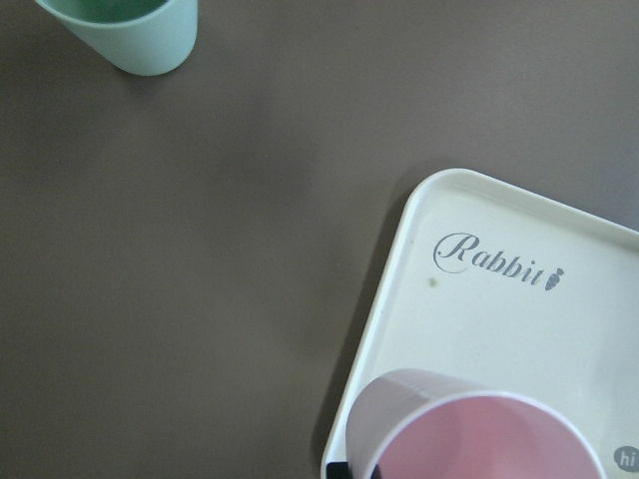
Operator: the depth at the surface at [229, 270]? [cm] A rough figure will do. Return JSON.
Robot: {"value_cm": 28}
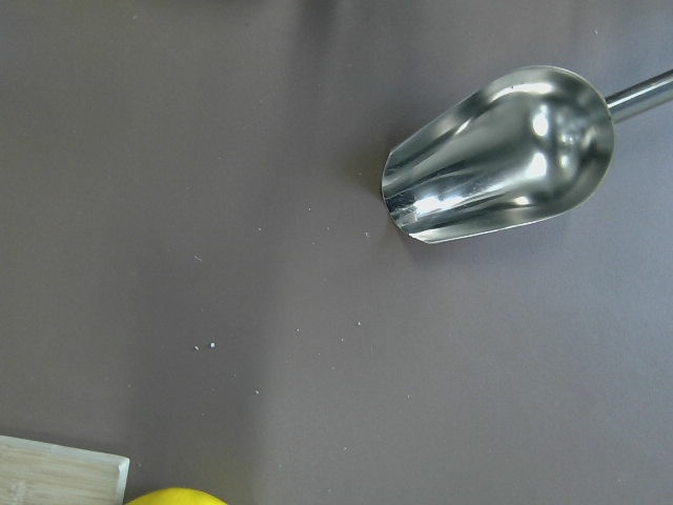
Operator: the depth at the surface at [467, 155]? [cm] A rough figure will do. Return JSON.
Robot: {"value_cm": 32}
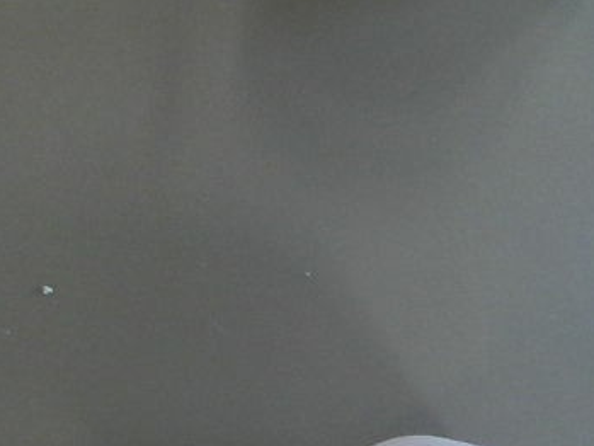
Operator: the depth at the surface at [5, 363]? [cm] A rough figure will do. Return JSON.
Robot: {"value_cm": 21}
